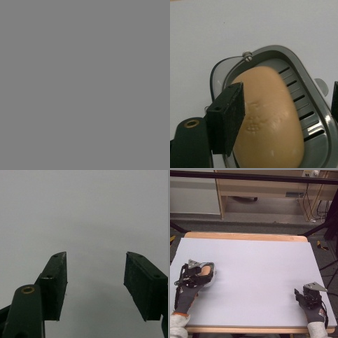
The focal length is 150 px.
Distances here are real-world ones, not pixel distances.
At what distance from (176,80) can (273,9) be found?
0.681ft

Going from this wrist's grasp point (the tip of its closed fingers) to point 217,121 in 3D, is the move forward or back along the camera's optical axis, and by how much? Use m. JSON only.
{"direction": "back", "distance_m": 0.043}

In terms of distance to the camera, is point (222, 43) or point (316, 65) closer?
point (316, 65)

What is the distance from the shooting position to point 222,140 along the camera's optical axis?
0.070 metres

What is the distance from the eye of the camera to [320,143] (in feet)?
0.352

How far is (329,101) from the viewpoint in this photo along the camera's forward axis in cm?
17.6

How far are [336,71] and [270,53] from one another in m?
0.108

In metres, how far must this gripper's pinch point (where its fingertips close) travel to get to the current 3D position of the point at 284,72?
0.040

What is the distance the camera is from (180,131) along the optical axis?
0.065 meters

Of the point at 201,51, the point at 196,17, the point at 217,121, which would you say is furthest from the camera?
the point at 196,17

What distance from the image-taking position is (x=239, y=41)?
9.41 inches

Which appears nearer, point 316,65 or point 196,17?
point 316,65

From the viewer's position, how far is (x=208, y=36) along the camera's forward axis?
0.817 feet

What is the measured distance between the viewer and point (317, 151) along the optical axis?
0.106 m

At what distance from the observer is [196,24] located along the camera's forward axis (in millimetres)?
266

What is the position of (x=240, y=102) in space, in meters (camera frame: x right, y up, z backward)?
(-0.007, -0.010, -0.087)

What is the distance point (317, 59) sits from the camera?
0.211m

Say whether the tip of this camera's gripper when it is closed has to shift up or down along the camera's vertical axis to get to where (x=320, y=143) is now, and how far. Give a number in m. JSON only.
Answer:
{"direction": "down", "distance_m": 0.037}

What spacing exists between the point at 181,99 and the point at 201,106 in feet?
0.089

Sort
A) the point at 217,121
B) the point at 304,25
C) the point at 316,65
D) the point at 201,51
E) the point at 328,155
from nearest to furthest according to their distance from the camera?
the point at 217,121, the point at 328,155, the point at 316,65, the point at 201,51, the point at 304,25

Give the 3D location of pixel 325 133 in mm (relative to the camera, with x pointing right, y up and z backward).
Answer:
(54, -38, -109)

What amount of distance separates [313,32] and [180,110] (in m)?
0.225

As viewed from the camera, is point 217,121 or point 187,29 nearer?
point 217,121

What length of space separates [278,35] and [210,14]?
0.129 m

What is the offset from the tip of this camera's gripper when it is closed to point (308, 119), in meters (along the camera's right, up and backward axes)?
(0.020, -0.021, -0.006)

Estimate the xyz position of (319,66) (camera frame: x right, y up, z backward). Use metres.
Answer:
(0.092, 0.025, -0.205)

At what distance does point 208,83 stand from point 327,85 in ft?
0.503
